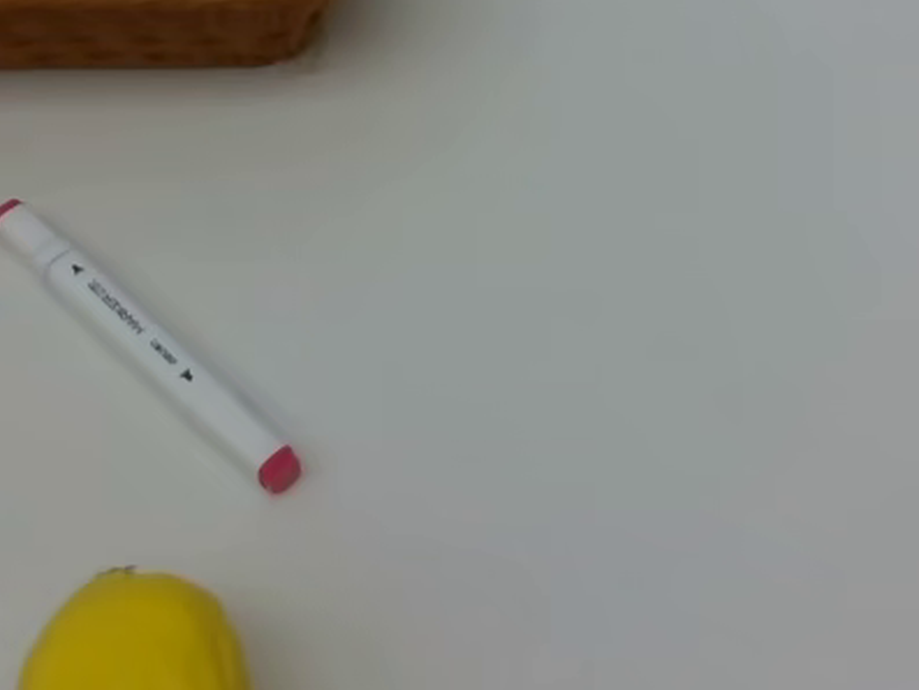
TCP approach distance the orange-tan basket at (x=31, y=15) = 0.386 meters
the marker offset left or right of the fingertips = 0.083 meters to the left
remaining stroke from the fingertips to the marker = 0.285 meters
